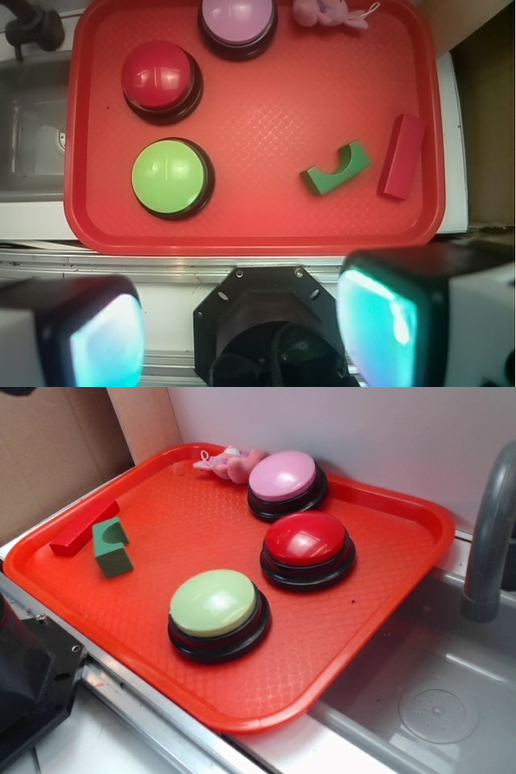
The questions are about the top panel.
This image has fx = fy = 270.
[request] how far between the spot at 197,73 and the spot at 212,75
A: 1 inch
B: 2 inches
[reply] A
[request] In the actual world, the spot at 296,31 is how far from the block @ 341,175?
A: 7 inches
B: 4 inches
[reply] A
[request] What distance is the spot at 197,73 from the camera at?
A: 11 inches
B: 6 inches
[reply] A
